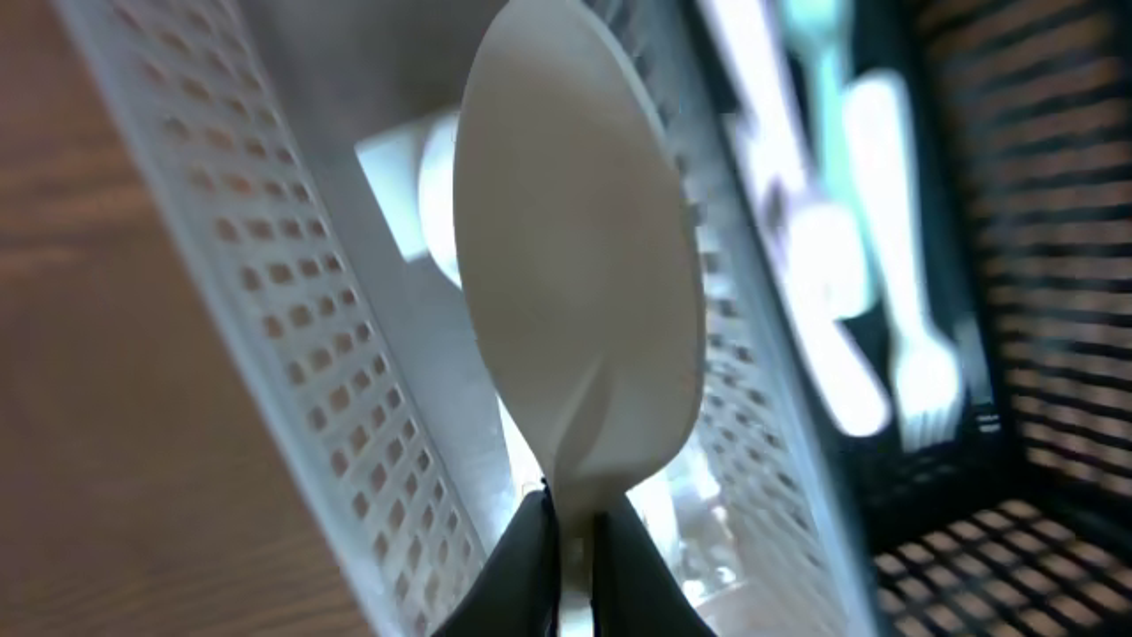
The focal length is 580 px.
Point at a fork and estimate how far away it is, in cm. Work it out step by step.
Pixel: (878, 114)
Endpoints: (868, 72), (938, 442)
Apparent span = √((938 - 868)² + (442 - 72)²) = 377 px
Real span ≈ 15.8 cm
Distance = focal length · real span / apparent span = 580 · 15.8 / 377 = 24.3 cm
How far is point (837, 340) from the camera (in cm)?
23.6
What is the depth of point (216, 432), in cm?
22.7
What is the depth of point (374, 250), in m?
0.22
